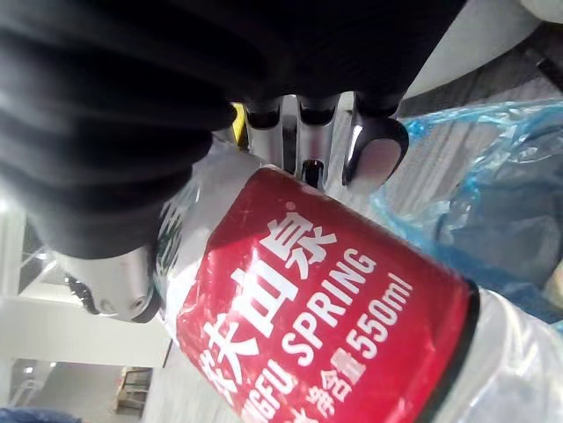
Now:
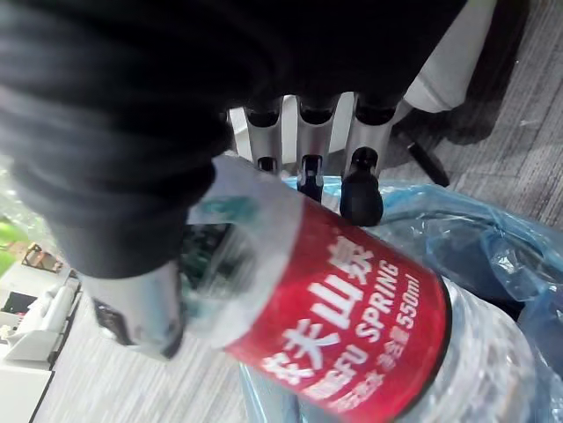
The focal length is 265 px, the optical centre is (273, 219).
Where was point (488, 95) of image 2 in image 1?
out of view
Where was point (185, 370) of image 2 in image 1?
hidden
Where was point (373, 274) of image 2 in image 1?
moved
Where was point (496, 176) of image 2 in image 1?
out of view
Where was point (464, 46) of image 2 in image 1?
out of view
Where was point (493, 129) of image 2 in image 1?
out of view
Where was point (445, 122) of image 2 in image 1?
out of view
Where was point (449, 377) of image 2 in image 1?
out of view
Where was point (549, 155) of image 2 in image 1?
out of view
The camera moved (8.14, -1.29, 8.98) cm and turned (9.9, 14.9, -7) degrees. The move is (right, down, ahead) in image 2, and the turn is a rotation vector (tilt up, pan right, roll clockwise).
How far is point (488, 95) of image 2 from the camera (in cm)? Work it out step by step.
Match in image 1: out of view, so can't triangulate
Depth ≈ 48.1 cm
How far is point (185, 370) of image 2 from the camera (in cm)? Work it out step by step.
Match in image 1: hidden, so can't triangulate
Depth ≈ 86.6 cm
